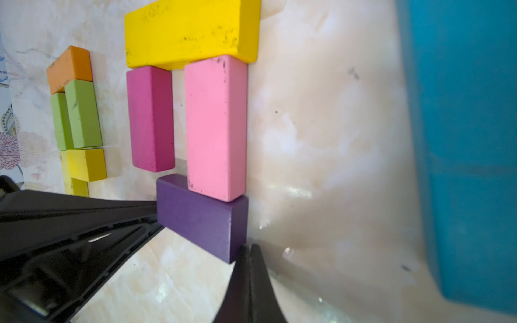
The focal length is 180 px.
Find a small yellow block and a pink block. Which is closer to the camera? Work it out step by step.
Small yellow block: at (87, 164), depth: about 17.6 cm
Pink block: at (216, 77), depth: about 8.0 cm
Depths: 8.0 < 17.6
Answer: pink block
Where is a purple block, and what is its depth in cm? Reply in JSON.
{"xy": [210, 221], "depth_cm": 8.9}
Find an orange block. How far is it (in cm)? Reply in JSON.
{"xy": [70, 67], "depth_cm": 17.2}
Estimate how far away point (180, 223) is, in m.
0.102
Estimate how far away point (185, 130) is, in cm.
11.9
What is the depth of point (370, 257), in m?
0.070
